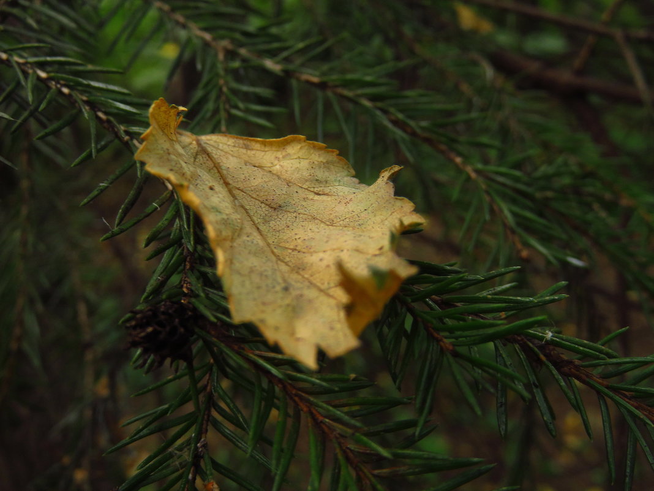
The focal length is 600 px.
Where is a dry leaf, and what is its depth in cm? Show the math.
Location: (288, 230)
Edges: (151, 111), (378, 311)
Apparent span = √((378 − 151)² + (311 − 111)²) = 303 px
Actual span ≈ 5.0 cm
Distance = focal length × actual span ÷ apparent span = 600 × 5.0 ÷ 303 = 9.9 cm
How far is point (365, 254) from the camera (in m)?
0.094
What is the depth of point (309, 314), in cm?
8.9
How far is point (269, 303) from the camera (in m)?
0.090
